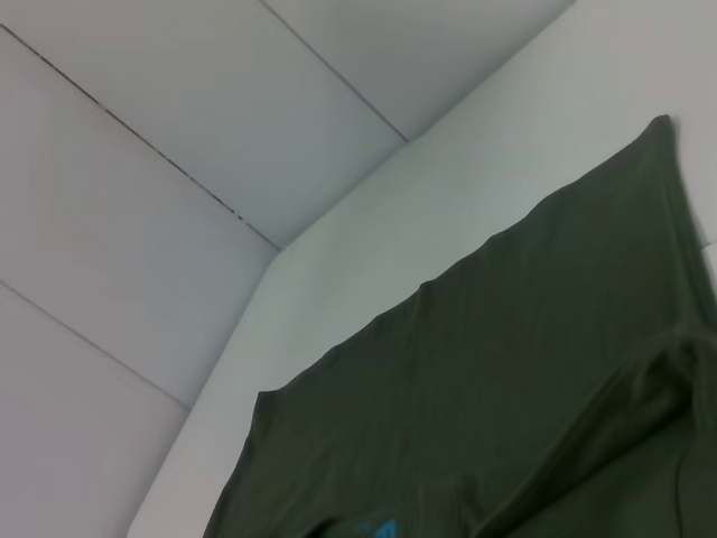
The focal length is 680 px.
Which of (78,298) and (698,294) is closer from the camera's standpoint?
(698,294)

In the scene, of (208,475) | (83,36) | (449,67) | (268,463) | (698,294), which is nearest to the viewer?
(698,294)

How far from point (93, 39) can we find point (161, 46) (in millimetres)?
128

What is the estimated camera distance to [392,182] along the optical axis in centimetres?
100.5

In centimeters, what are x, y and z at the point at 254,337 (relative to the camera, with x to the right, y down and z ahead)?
(-17.1, 10.3, 105.2)

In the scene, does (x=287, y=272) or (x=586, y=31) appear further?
(x=287, y=272)

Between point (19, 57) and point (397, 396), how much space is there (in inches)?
39.28

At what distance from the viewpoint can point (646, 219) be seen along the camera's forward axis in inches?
17.24

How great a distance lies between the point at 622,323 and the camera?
0.39 metres

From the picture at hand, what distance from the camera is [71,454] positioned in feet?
3.10

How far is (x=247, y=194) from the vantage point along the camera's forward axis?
1.27m

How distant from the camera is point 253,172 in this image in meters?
1.23

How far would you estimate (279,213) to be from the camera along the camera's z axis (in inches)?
50.40

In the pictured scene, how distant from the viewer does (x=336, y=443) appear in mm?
581

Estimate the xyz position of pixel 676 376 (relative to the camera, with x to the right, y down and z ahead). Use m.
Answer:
(0.138, 0.046, 0.305)

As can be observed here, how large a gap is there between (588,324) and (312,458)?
292 mm

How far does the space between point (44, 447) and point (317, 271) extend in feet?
1.45

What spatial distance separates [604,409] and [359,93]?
2.695 feet

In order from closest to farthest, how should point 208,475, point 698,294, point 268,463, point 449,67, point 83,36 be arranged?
point 698,294
point 268,463
point 208,475
point 449,67
point 83,36

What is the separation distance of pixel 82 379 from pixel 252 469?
1.420ft

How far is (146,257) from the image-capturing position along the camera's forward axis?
3.804 feet

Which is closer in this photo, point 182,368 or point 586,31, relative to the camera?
point 586,31

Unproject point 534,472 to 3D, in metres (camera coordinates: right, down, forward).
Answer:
(0.079, 0.093, 0.317)
